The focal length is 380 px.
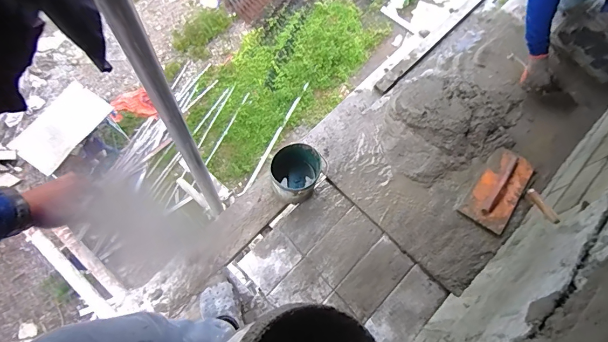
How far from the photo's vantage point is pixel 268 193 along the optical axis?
144.2 centimetres

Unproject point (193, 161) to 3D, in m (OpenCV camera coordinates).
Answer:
(-0.298, -0.027, 1.007)

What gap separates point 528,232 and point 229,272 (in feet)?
5.415

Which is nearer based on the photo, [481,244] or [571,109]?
[481,244]

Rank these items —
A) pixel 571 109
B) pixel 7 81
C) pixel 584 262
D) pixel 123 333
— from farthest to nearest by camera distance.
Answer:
1. pixel 571 109
2. pixel 584 262
3. pixel 123 333
4. pixel 7 81

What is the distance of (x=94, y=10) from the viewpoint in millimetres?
431

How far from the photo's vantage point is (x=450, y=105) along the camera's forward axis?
1497 millimetres

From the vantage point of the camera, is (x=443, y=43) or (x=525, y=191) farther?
(x=443, y=43)

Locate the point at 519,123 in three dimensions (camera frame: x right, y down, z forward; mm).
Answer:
(904, -200, 1589)

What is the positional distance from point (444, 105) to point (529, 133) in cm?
39.9

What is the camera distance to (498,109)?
5.138 ft

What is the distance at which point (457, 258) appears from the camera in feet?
4.446

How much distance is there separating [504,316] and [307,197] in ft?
2.902

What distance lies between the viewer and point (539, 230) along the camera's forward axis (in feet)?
6.319

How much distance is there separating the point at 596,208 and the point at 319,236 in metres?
1.073

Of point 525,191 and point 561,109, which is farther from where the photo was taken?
point 561,109

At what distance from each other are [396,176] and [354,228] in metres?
0.266

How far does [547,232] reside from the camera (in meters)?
1.766

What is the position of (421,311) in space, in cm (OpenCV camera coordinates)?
(40.3, 48.4, 130.1)

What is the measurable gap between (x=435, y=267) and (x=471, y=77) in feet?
2.802

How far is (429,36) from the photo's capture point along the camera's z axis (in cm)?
172.9

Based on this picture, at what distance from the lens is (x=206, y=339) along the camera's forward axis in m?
0.996

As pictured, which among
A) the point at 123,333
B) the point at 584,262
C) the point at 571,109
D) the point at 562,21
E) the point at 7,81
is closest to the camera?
the point at 7,81
